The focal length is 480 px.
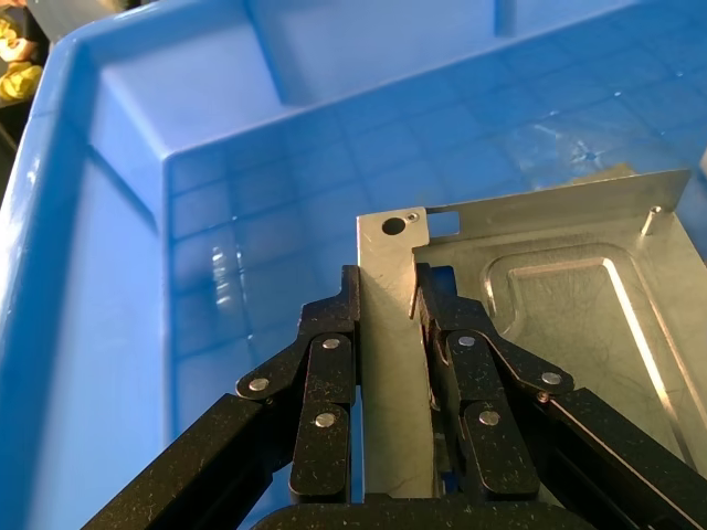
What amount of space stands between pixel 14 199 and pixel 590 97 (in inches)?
9.34

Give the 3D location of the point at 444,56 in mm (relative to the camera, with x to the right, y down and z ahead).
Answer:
(48, -110, 255)

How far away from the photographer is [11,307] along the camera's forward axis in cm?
12.4

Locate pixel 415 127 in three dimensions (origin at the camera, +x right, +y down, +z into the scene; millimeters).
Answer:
(30, -67, 235)

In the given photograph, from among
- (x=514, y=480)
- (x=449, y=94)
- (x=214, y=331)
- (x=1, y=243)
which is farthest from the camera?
(x=449, y=94)

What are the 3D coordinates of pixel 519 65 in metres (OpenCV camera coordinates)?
(0.086, -0.103, 0.248)

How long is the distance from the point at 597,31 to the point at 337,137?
0.491ft

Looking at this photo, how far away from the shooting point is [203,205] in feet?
0.746

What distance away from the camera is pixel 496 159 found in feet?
0.700

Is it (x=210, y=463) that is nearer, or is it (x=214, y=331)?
(x=210, y=463)

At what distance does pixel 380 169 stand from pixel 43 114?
135 millimetres

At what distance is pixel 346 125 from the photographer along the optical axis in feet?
0.801

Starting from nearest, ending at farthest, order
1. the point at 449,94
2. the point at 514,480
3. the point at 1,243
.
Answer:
1. the point at 514,480
2. the point at 1,243
3. the point at 449,94

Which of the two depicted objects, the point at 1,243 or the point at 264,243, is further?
the point at 264,243

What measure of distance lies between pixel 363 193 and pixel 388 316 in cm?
8.5

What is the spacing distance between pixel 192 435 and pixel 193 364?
9.4 cm

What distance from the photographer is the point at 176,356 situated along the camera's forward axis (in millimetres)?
183

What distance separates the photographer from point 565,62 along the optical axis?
243 mm

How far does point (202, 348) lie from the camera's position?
0.183 meters

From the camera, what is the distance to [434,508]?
69mm

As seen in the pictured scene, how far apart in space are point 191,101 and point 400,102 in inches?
4.09

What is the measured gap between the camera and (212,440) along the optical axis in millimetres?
89

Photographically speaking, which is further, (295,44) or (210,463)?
(295,44)
